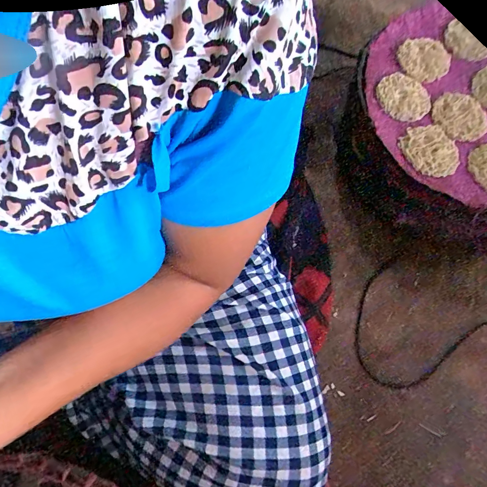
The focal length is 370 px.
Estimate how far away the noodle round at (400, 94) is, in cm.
51.2
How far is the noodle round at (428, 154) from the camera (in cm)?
48.7
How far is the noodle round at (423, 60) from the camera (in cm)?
53.5
